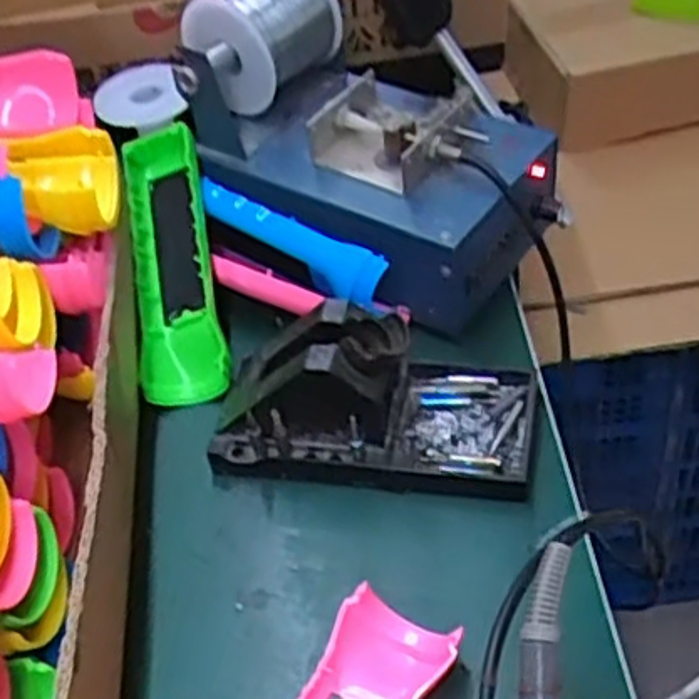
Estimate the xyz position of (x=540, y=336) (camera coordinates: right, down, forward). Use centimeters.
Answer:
(16.6, -1.1, 83.5)

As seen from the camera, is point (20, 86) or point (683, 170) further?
point (683, 170)

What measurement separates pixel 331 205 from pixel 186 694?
263mm

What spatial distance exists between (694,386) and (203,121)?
0.563 m

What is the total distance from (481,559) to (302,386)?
117 millimetres

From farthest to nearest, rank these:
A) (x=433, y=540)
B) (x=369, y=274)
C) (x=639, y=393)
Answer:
(x=639, y=393), (x=369, y=274), (x=433, y=540)

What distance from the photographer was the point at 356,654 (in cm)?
39.5

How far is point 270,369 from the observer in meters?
0.480

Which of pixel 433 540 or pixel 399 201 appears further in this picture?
pixel 399 201

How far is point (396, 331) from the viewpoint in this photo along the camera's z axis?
45.7cm

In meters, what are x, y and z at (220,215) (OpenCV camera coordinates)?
(-0.073, -0.075, 0.559)

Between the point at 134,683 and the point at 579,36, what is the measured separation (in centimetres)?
74.6

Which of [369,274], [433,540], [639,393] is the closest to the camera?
[433,540]

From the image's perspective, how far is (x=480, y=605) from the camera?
42.3 centimetres

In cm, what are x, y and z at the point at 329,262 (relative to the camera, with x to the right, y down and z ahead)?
(-1.0, -4.6, 52.2)

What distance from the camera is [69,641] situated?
1.098 ft

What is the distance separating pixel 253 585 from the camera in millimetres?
444

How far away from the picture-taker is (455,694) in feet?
1.305

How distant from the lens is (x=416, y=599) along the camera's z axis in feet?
1.412

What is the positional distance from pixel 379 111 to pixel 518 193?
3.86 inches

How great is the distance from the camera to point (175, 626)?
432mm

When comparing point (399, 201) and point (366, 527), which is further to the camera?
point (399, 201)

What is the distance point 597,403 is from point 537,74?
321 millimetres
